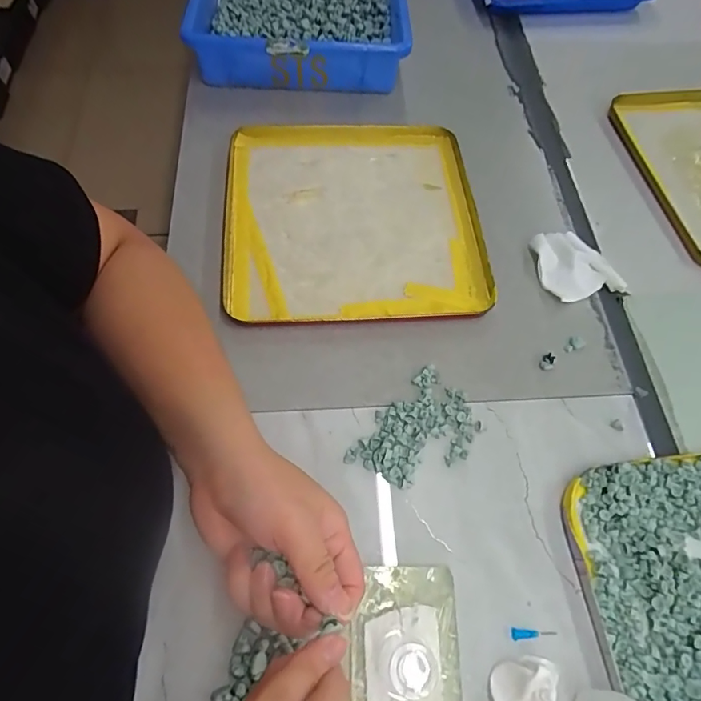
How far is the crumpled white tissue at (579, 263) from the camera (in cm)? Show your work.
Edges: (540, 283), (626, 283)
Actual size: about 8.2 cm
Size in pixels = 626 - 540 = 86 px
Focal length: about 480 px
Distance = focal length * actual size / size in pixels = 480 * 8.2 / 86 = 45.8 cm
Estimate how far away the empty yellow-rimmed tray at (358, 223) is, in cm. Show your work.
Edges: (223, 223), (481, 225)
Actual size: about 25.5 cm
Size in pixels = sqrt((481 - 223)^2 + (225 - 223)^2) = 258 px
Distance = focal length * actual size / size in pixels = 480 * 25.5 / 258 = 47.4 cm
